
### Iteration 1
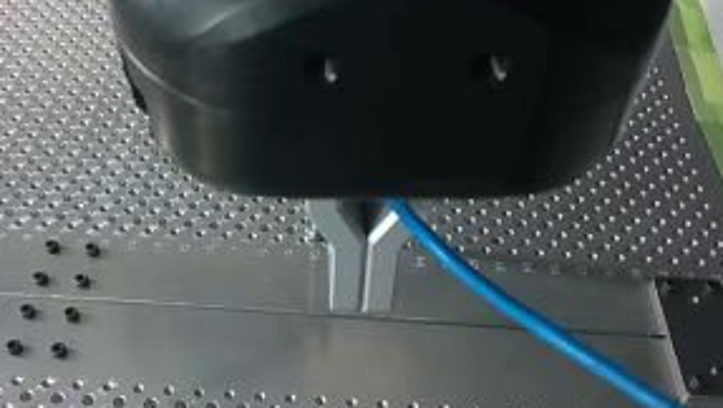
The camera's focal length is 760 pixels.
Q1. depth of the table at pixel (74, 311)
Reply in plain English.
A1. 518 millimetres from the camera.

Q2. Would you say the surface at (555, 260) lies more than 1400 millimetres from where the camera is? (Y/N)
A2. N


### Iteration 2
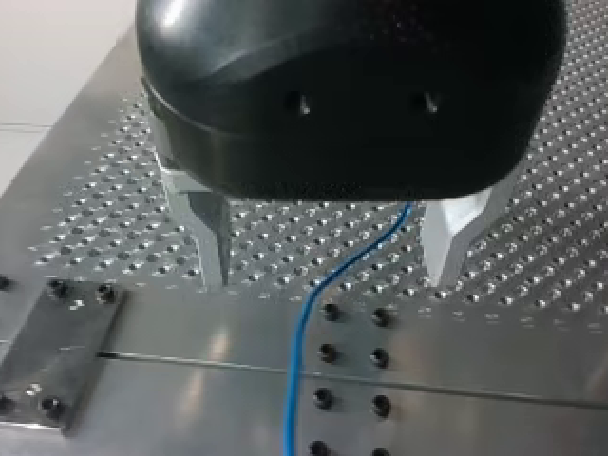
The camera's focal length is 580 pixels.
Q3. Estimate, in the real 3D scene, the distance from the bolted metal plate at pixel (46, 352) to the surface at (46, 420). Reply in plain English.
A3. The distance is about 45 millimetres.

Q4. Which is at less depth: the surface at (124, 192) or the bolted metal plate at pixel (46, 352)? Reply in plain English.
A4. The bolted metal plate at pixel (46, 352).

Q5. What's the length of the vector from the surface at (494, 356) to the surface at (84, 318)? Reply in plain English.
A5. Around 241 millimetres.

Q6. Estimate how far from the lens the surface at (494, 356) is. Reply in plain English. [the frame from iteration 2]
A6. Roughly 333 millimetres from the viewpoint.

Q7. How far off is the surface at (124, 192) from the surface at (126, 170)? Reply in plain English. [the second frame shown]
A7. About 30 millimetres, straight-line.

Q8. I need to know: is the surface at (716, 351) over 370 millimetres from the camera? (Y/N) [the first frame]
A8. Y

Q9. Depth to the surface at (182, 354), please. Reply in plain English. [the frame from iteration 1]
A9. Approximately 506 millimetres.

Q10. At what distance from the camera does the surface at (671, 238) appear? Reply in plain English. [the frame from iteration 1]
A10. I'd estimate 616 millimetres.

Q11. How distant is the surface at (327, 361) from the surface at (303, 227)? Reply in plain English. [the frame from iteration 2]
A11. Best guess: 117 millimetres.

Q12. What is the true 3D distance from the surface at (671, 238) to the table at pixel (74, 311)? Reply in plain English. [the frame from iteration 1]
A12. 453 millimetres or so.

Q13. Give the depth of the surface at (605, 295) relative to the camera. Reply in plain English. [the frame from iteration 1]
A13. The surface at (605, 295) sits about 570 millimetres away.

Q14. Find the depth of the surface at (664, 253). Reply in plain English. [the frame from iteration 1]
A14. It's about 604 millimetres away.

